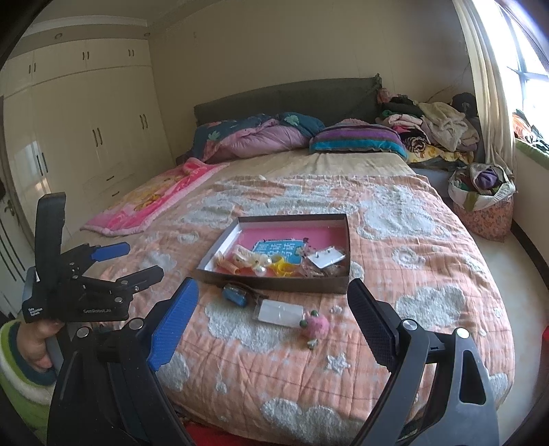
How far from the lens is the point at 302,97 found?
1.887m

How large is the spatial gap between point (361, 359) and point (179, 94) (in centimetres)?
321.3

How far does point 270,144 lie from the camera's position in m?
1.440

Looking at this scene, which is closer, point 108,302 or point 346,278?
point 108,302

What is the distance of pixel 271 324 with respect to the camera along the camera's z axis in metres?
0.323

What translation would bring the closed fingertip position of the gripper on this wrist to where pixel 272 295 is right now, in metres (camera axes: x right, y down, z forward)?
(-0.002, 0.093, 0.244)

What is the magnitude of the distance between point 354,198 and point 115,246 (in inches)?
26.04

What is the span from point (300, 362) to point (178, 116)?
10.310 feet

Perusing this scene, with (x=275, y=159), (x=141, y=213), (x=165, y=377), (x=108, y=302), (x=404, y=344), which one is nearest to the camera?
(x=404, y=344)

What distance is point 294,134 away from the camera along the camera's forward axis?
1.396 m

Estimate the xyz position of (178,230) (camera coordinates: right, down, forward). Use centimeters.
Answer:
(-31.5, 2.0, 65.8)

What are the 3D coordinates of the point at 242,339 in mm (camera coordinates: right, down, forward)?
(-50, 185, 303)

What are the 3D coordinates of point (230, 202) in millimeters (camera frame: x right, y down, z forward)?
(-164, -84, 791)

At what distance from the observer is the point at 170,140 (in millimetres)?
2717

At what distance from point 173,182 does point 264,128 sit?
0.772 m

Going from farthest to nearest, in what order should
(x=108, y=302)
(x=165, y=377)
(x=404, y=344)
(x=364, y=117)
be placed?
(x=364, y=117) → (x=165, y=377) → (x=108, y=302) → (x=404, y=344)

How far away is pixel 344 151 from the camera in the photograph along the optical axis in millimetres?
1250

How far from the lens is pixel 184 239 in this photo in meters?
0.602

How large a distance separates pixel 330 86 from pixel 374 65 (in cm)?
59.6

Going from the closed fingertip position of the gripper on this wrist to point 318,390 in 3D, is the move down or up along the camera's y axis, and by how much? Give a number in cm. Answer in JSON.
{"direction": "down", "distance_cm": 18.5}

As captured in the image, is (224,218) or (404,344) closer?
(404,344)

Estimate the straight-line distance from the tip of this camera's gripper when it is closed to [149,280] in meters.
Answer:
0.130

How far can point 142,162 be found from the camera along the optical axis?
2.358m

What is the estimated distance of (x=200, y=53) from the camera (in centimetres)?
194.6

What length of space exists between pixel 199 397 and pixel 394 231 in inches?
21.43

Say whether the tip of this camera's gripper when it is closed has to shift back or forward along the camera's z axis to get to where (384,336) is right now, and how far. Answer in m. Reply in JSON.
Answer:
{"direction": "back", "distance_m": 0.057}

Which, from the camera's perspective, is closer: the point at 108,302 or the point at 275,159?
the point at 108,302
